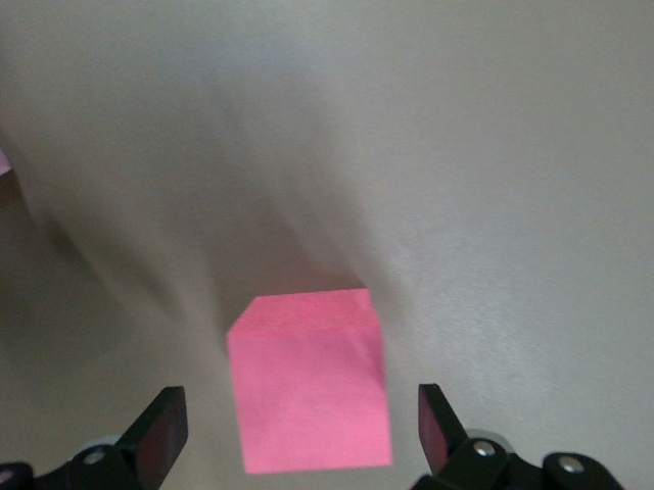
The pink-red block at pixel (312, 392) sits 12 millimeters from the gripper's fingertips.
